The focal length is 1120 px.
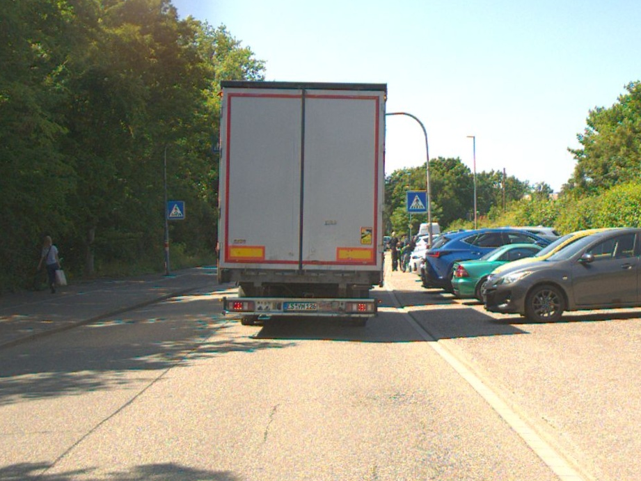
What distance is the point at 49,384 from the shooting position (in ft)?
43.4

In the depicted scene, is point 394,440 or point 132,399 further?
point 132,399

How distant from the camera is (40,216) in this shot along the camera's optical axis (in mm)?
32399

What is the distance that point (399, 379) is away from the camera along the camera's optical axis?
41.5 ft

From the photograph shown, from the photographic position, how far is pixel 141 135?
4615 cm

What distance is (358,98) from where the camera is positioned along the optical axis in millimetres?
16974

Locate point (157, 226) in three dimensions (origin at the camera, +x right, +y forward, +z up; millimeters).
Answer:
(-8183, 56890, 656)

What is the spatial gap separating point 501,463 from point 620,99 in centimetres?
6150

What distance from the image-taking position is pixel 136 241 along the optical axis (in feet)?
165

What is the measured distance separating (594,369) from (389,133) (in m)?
5.64

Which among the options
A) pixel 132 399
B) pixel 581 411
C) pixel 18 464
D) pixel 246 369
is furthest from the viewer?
pixel 246 369

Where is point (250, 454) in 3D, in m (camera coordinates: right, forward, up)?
(-0.51, 8.32, -1.50)

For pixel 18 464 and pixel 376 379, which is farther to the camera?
pixel 376 379

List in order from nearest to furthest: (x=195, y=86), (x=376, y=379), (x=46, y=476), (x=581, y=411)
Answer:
(x=46, y=476), (x=581, y=411), (x=376, y=379), (x=195, y=86)

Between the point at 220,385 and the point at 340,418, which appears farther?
the point at 220,385

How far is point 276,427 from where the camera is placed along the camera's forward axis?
31.0 ft

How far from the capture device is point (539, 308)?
18854 mm

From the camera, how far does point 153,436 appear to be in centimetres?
925

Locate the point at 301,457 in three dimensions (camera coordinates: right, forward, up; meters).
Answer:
(-0.13, 8.11, -1.49)

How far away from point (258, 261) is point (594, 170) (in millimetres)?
37450

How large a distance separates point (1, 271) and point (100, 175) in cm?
747

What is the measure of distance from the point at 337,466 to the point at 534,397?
3.60 metres

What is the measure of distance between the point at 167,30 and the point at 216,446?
128ft
